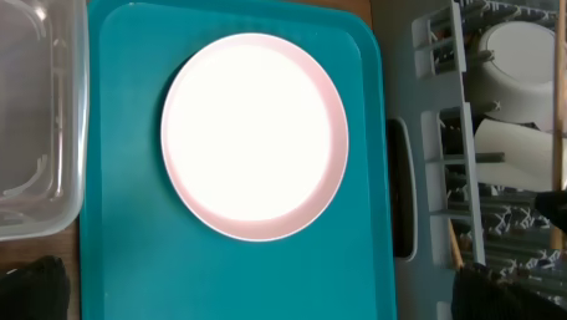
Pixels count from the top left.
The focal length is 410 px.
(1) Estimate how far from the lens the grey bowl near (522, 65) is. Use m. No need to be exact.
Solution: approx. 0.43 meters
(2) How far does the grey bowl near (522, 65) sit from the surface at (95, 229) (m)? No need to be exact.
Solution: approx. 0.44 meters
(3) Please identify which of the surface at (464, 300) and the surface at (290, 95) is nearest the camera.
Solution: the surface at (464, 300)
(4) Checking: how far is the surface at (326, 217) from my camera right now (m)? No need to be exact.
Solution: approx. 0.42 meters
(5) How do the surface at (71, 64) and the surface at (443, 24) compare, which is closer to the camera?
Solution: the surface at (71, 64)
